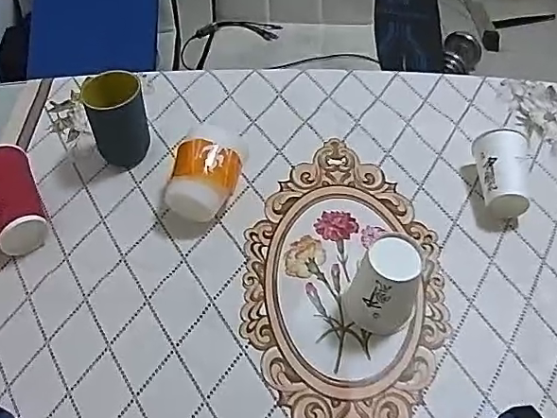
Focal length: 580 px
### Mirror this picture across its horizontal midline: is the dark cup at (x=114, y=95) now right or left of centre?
left

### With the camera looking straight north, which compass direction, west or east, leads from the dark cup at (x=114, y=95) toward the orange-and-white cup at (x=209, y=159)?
east

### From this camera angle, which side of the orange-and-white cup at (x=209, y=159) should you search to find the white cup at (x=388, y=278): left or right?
right

